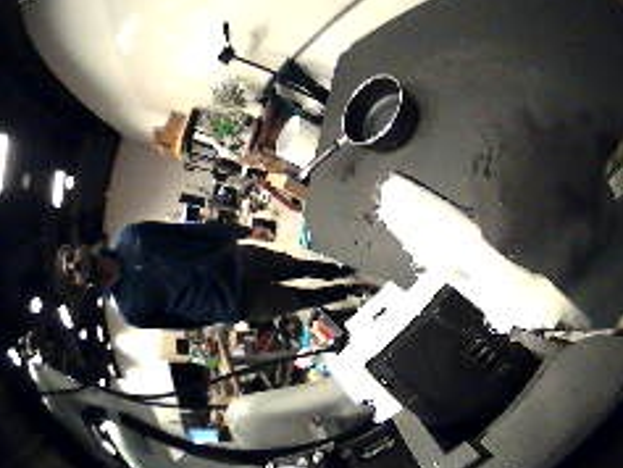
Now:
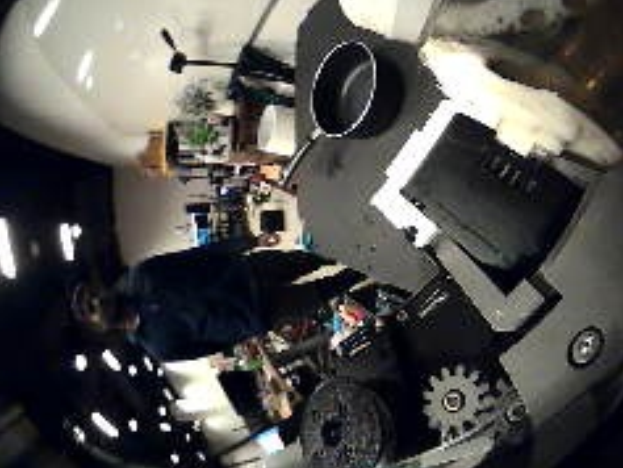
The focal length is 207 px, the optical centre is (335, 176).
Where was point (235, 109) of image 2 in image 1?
[261, 112]
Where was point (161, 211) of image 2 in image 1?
[156, 192]
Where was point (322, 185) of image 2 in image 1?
[334, 188]
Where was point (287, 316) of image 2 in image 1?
[261, 314]
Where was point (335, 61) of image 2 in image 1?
[369, 87]
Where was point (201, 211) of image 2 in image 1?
[194, 203]
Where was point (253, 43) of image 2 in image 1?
[296, 58]
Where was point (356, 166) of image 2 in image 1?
[366, 178]
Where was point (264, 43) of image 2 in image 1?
[304, 61]
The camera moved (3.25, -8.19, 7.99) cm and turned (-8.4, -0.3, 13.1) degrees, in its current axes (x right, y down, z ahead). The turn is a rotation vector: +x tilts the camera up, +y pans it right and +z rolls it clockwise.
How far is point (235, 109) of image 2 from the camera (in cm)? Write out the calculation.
Same point in image 1: (261, 112)
Lens distortion: too large to triangulate
Depth ≈ 122.4 cm
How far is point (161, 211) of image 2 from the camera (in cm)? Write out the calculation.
Same point in image 1: (156, 192)
Lens distortion: too large to triangulate
Depth ≈ 363.7 cm
